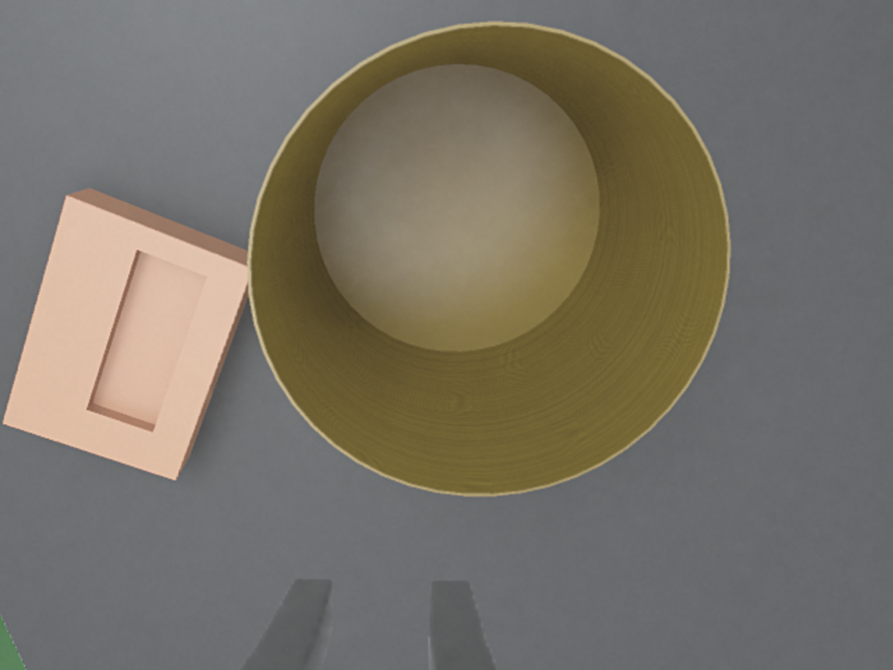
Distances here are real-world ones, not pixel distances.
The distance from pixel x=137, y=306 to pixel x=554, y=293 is 25 centimetres.
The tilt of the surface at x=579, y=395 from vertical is 1°.
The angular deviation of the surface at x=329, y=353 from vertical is 2°.
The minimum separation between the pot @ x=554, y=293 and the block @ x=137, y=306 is 3 centimetres.
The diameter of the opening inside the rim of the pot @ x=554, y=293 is 19 centimetres.
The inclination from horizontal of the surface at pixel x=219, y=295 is 0°.
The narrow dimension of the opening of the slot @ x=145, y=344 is 4 centimetres.
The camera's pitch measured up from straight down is 19°.
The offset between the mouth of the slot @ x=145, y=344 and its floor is 1 centimetre.
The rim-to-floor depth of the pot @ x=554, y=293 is 16 centimetres.
